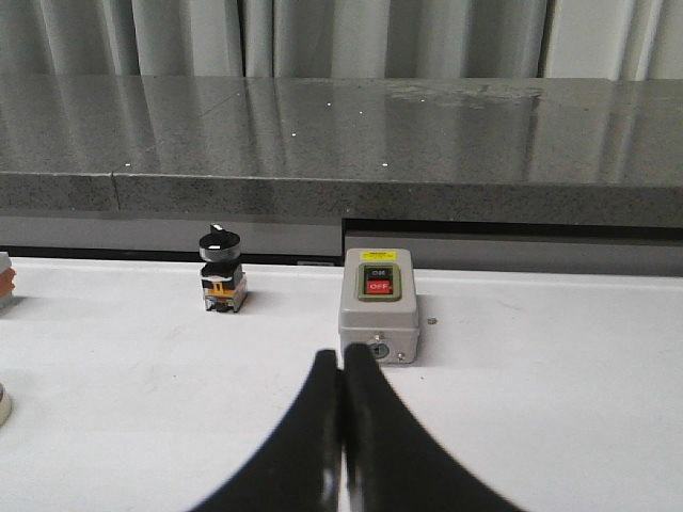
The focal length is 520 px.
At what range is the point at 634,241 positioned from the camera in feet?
1.65

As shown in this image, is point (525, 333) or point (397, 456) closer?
point (397, 456)

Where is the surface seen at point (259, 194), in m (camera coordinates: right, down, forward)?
(-0.075, -0.047, 0.502)

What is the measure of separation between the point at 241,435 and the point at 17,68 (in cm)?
110.6

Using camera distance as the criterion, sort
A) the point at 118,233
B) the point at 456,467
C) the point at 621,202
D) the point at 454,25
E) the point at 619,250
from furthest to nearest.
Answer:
the point at 454,25
the point at 118,233
the point at 619,250
the point at 621,202
the point at 456,467

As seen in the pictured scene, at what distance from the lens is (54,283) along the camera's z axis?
51.3cm

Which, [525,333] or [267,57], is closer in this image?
[525,333]

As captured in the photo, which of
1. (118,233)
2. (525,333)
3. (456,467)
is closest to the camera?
(456,467)

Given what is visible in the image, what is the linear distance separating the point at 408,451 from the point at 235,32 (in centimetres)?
106.2

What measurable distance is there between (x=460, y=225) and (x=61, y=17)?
3.130 feet

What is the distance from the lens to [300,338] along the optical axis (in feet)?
1.41

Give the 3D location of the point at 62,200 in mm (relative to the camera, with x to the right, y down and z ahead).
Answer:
(-271, -43, 521)

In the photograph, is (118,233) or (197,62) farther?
(197,62)

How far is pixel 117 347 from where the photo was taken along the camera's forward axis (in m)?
0.42

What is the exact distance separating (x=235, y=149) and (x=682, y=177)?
44.3 centimetres

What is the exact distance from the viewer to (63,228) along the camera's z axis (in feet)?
1.82

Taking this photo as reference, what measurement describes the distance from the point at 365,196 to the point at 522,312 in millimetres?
174

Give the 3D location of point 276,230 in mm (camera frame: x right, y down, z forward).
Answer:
(-62, -13, 536)

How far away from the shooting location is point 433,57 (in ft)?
3.44

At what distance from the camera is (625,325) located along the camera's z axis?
44.2cm

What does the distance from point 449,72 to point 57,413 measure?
909 mm

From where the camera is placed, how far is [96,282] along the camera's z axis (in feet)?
1.69

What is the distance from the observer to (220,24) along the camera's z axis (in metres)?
1.00
